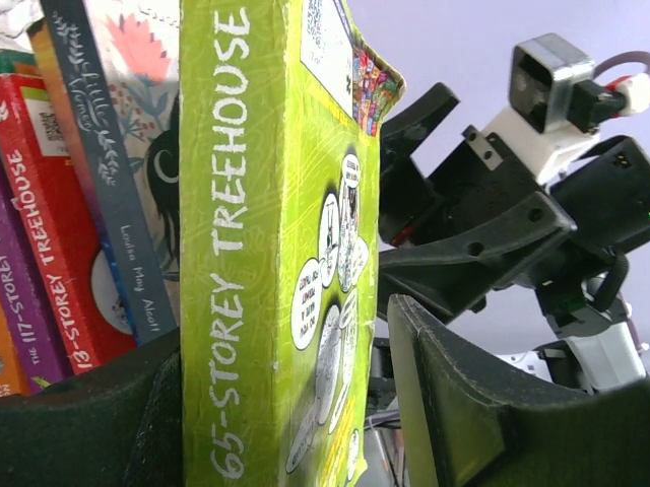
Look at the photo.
Q: Say which is more distant from the camera: the point at (200, 320) or the point at (26, 466). Reply in plain English.
A: The farther one is the point at (200, 320).
Q: what is distance of the point at (542, 134) to the camera
Reply in plain English.
A: It's roughly 24.9 cm from the lens.
Q: Which of the point at (515, 174) or the point at (283, 183) is the shorter distance from the camera? Reply in plain English.
A: The point at (283, 183) is closer.
Q: Tell me the distance between the camera and the point at (277, 448). Reply in plain English.
A: That's 9.0 cm.
Q: Estimate the distance from the camera to the point at (402, 318). Reply in plain English.
A: Around 12.0 cm.
